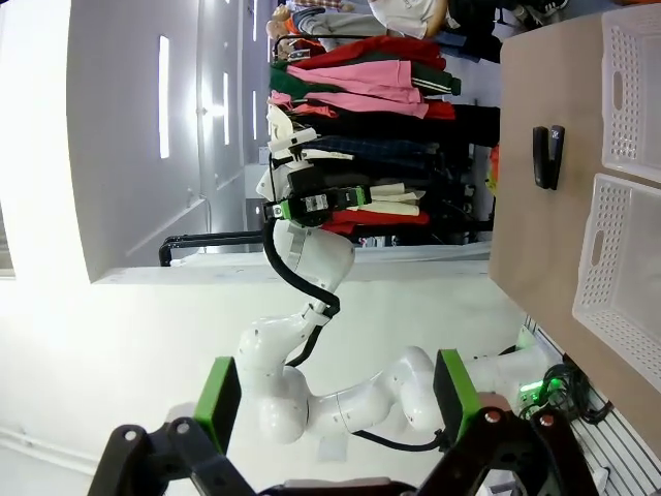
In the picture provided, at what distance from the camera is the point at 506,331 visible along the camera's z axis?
6.865 feet

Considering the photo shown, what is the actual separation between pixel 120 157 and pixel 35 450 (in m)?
2.794

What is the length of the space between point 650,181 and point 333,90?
1.511m

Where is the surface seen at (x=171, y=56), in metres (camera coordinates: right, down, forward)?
(-1.503, -1.850, 2.976)

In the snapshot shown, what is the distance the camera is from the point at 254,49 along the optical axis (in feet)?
20.143

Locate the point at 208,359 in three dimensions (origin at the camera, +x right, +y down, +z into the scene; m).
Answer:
(-0.690, 0.590, 1.965)

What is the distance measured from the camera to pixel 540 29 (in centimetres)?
56.0

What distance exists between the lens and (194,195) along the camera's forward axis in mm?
3925

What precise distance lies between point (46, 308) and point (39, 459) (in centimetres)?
197.1

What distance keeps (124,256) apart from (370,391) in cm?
213.4

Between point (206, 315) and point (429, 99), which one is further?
point (206, 315)

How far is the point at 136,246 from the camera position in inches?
98.23

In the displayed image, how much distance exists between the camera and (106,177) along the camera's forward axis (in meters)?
2.055

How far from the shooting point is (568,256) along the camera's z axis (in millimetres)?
581

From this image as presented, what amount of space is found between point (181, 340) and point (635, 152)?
2.085 meters

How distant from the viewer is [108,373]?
79.08 inches

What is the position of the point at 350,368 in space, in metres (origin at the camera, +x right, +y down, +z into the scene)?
(0.110, 0.676, 2.138)

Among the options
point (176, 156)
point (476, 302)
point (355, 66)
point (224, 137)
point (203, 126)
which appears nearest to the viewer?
point (355, 66)

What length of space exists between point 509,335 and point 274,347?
184.1cm

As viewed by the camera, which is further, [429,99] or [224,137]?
[224,137]

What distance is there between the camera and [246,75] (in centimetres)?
618.9

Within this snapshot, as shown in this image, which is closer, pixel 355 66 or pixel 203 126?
pixel 355 66

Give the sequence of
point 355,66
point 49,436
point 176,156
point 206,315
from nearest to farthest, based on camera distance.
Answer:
point 355,66
point 206,315
point 49,436
point 176,156
